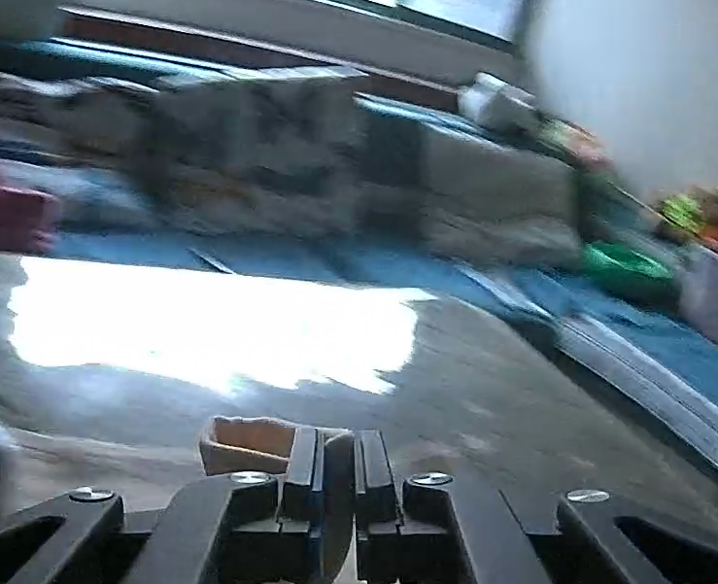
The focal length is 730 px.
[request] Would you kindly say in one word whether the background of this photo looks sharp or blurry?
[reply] Blurry
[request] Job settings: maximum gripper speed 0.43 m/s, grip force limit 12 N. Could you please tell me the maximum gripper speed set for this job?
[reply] 0.43 m/s
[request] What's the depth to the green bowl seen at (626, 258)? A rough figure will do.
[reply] 2.3 meters
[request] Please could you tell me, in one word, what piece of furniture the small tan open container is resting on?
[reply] Table
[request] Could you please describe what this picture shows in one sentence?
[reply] A black two-jaw gripper reaches over a table with a small tan open container on it, while a blurry room with blue surfaces, cushion-like shapes and assorted items lies beyond.
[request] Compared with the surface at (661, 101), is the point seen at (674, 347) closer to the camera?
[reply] yep
